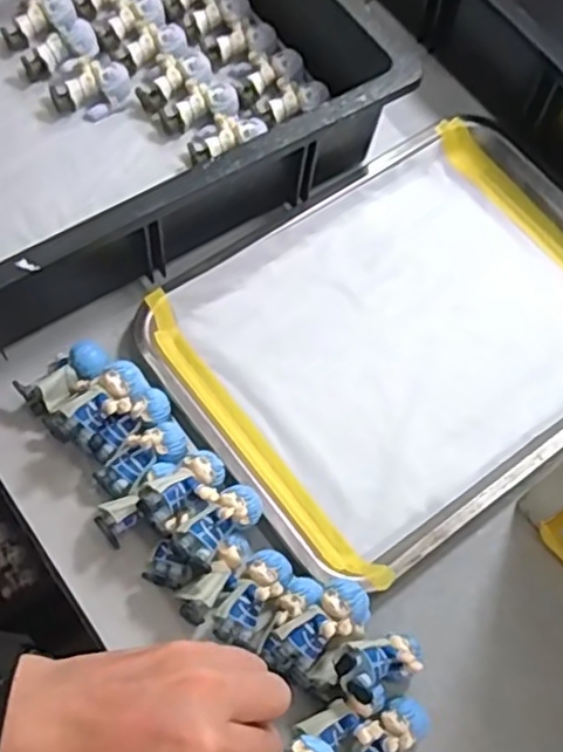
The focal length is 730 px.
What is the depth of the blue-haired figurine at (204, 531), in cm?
44.8
